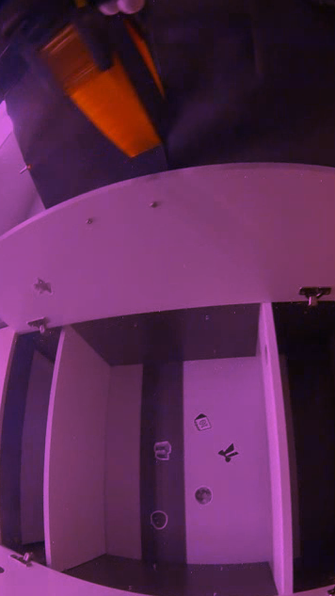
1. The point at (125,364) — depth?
0.789 m
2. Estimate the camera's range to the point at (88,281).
0.479 m
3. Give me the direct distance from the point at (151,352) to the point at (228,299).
0.296 m
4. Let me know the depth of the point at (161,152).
1.157 m
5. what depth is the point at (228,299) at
0.496 m
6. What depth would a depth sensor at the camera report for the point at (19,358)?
0.628 m
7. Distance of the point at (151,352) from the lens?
0.711 m
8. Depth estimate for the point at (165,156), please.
1.153 m
